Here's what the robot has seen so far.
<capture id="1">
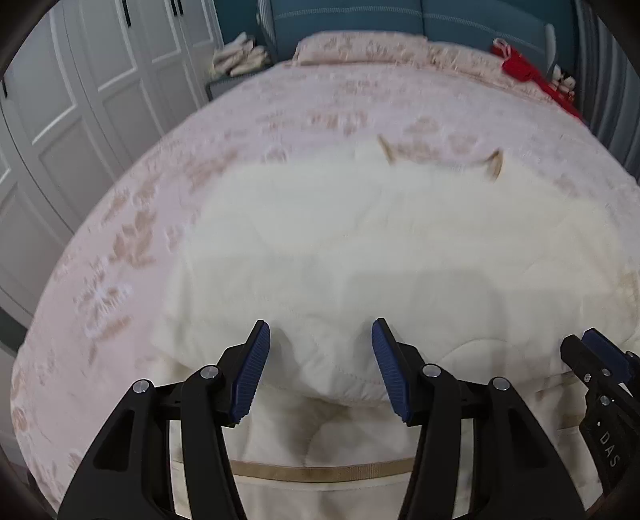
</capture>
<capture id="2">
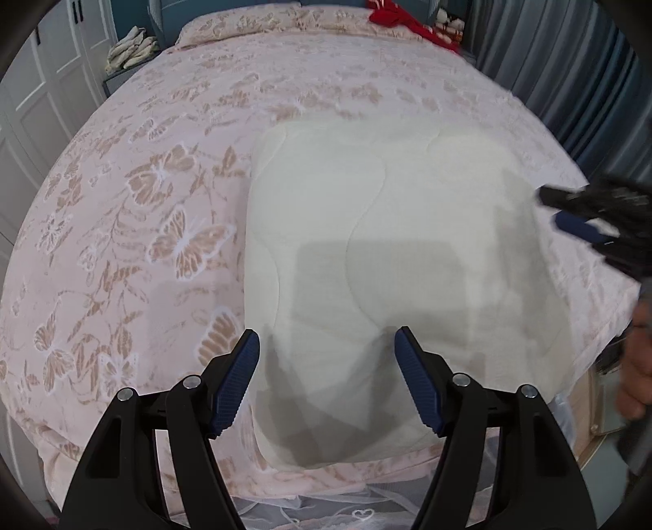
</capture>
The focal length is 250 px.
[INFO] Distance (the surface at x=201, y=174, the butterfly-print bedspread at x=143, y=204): 10 centimeters
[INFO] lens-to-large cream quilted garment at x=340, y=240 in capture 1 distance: 16 centimeters
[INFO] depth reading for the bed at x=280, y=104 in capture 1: 51 centimeters
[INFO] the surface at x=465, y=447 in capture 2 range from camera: 4 centimeters
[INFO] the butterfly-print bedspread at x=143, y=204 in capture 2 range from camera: 29 centimeters
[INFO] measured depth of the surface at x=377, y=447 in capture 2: 11 centimeters
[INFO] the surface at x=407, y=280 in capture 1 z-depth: 14 centimeters
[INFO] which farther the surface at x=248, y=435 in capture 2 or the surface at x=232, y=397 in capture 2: The surface at x=248, y=435 in capture 2
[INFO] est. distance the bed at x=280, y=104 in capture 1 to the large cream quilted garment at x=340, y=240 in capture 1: 52 centimeters
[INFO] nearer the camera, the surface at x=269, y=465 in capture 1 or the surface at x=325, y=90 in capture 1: The surface at x=269, y=465 in capture 1
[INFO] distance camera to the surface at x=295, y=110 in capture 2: 41 centimeters
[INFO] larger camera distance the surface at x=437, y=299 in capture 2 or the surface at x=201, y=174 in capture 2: The surface at x=201, y=174 in capture 2
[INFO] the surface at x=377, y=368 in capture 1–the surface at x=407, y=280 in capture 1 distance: 5 centimeters
